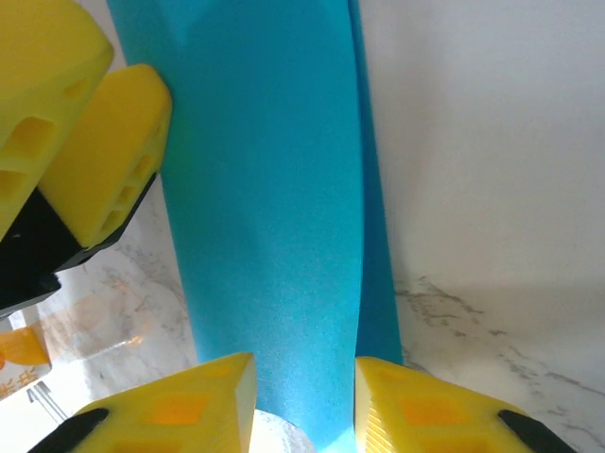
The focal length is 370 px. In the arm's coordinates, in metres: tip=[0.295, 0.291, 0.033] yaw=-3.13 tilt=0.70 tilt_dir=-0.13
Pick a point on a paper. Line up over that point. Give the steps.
Paper: at (274, 208)
Where the gripper would land: (347, 337)
Offset right in the picture ≈ -0.028 m
Offset up in the picture ≈ 0.034 m
Picture right, in the arm's axes = (cos(yaw), sin(yaw)) = (cos(-3.13), sin(-3.13)) = (-1.000, -0.012)
Picture up, in the arm's axes = (-sin(yaw), cos(yaw)) = (0.012, -1.000)
Move = offset right × picture right + offset up × picture up = -0.028 × (-1.000, -0.012) + 0.034 × (0.012, -1.000) = (0.028, -0.034) m
Goal = tip + move = (0.295, 0.291) + (0.028, -0.034) = (0.323, 0.257) m
Length of the move = √(0.028² + (-0.034)²) = 0.044 m
Lined up before the move (within 0.02 m)? 0.044 ≥ 0.02, so no
